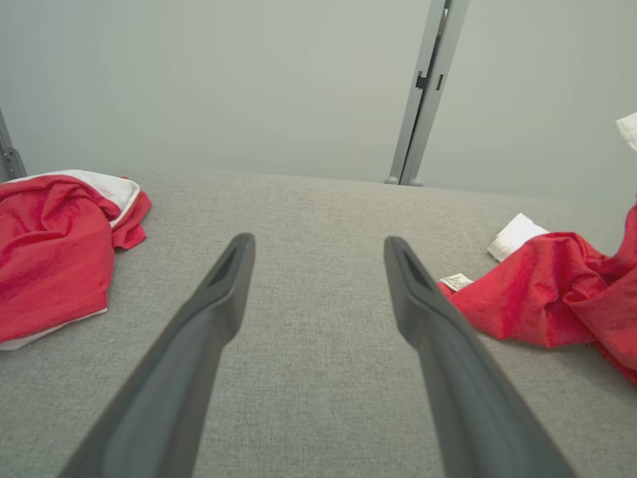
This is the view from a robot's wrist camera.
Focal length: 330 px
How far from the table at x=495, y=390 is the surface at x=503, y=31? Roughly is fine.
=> Approx. 34 in.
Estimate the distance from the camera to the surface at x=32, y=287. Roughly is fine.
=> Approx. 8 in.
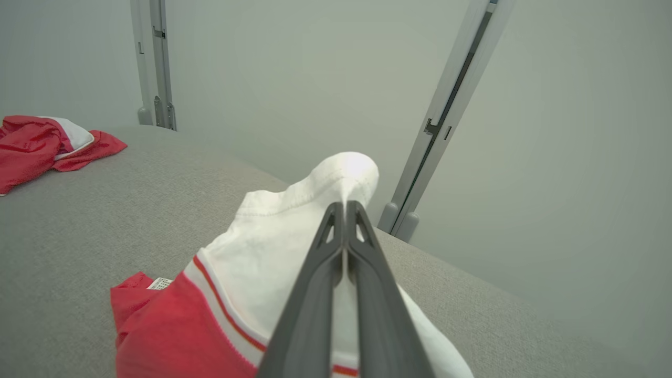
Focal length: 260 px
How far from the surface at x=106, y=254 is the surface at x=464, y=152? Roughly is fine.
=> Approx. 27 in.
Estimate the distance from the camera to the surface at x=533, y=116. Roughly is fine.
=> Approx. 21 in.
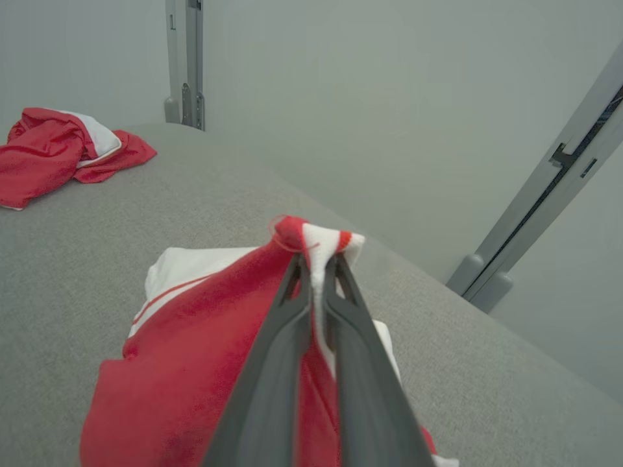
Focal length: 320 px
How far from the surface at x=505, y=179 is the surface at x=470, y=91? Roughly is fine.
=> Approx. 7 in.
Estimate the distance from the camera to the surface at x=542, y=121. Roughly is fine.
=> Approx. 21 in.
